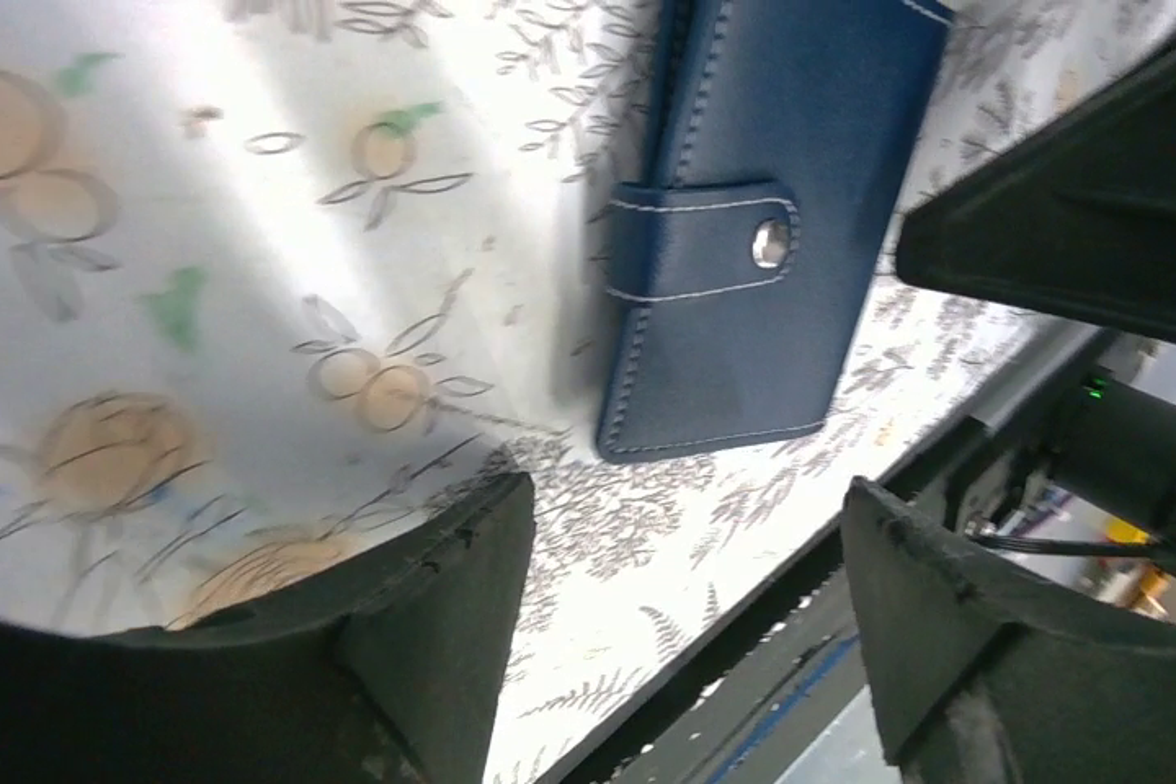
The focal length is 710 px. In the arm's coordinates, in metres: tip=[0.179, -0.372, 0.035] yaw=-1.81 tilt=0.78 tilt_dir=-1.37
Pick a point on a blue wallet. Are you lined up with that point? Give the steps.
Blue wallet: pixel (791, 80)
Where the gripper would land if lowered straight down: (647, 463)
Error right in the image ≈ 0.031 m
Error up in the image ≈ 0.076 m
Image right, in the arm's axes = (cos(yaw), sin(yaw)) = (cos(-1.81), sin(-1.81)) = (-0.237, -0.972)
Image up, in the arm's axes = (-sin(yaw), cos(yaw)) = (0.972, -0.237)
Move = error right × image right + error up × image up = 0.031 × (-0.237, -0.972) + 0.076 × (0.972, -0.237) = (0.067, -0.048) m
New position = tip + move = (0.179, -0.372) + (0.067, -0.048) = (0.246, -0.420) m
Length of the move = √(0.067² + (-0.048)²) = 0.082 m
Lined up (within 0.02 m)? 0.082 ≥ 0.02, so no
